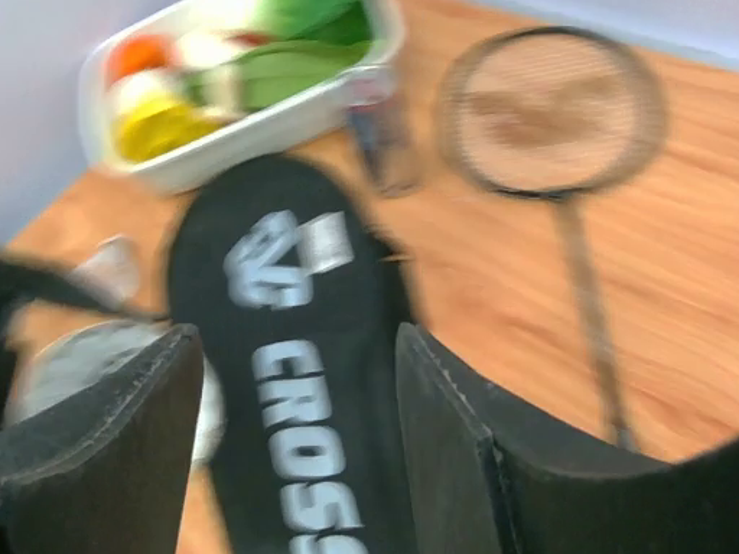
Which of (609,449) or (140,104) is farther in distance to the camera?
(140,104)

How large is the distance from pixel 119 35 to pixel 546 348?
64.4 centimetres

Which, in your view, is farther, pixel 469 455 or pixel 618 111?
pixel 618 111

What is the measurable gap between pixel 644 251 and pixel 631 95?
0.18m

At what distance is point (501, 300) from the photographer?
55.2 centimetres

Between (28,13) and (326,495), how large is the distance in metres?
0.63

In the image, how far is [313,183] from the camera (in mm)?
640

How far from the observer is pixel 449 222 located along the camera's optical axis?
1.981 ft

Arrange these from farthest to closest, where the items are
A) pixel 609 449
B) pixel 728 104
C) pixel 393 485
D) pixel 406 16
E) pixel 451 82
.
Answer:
pixel 406 16, pixel 451 82, pixel 728 104, pixel 393 485, pixel 609 449

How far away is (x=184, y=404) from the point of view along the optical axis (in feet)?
0.40

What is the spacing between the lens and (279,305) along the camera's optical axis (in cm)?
58.9

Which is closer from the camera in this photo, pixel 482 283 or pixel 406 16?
pixel 482 283

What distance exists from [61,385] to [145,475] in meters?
0.13

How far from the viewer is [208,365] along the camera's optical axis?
1.887ft

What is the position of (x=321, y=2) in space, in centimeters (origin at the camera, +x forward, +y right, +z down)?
(66.3, -5.3, -29.9)

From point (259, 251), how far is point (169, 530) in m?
0.52

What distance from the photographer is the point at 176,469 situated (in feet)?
0.38

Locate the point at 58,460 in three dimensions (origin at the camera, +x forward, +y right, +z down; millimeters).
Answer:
(66, -35, 21)

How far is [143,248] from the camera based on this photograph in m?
0.67

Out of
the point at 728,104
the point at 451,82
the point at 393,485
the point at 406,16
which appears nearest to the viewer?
the point at 393,485

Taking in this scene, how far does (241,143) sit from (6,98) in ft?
1.04

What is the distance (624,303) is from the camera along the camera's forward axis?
1.734ft

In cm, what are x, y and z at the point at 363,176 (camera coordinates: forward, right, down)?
(65.5, -0.8, -10.6)
